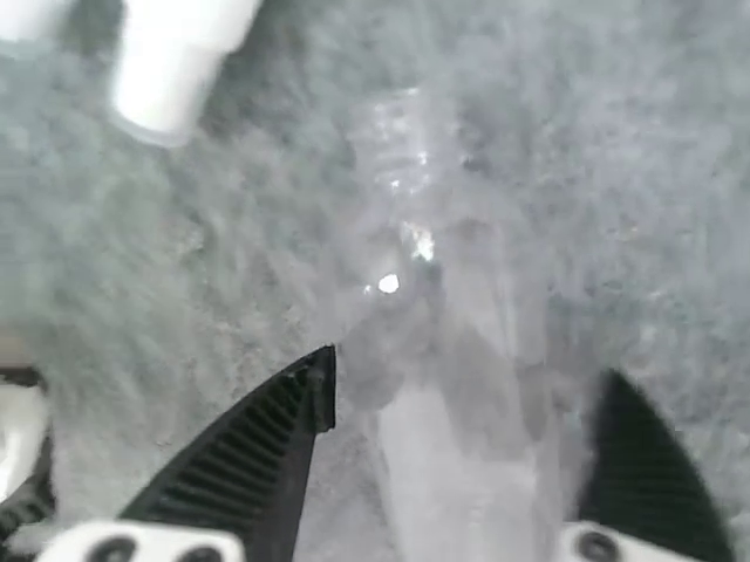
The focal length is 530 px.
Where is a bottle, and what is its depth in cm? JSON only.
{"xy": [436, 286], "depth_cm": 13.1}
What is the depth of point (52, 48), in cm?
12.2
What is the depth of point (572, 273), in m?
0.123
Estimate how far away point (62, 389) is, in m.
0.172
